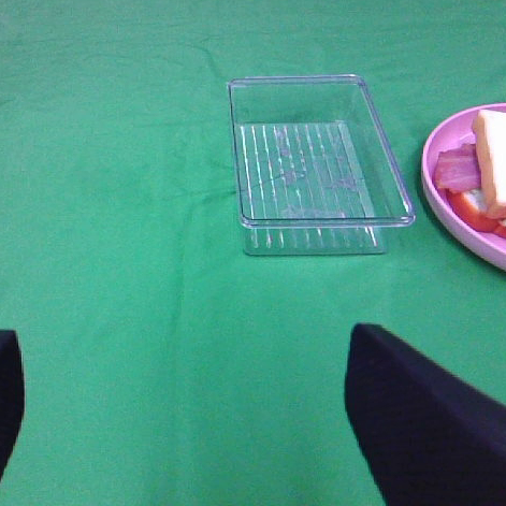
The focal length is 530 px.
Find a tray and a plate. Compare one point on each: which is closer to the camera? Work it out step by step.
Tray: at (314, 162), depth ≈ 51.5 cm
Plate: at (443, 205), depth ≈ 43.7 cm
Depths: 43.7 < 51.5
Closer to the camera: plate
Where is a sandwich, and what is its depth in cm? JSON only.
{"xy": [502, 173], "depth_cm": 42.7}
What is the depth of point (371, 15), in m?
0.695
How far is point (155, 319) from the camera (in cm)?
40.4
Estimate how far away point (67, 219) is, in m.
0.472
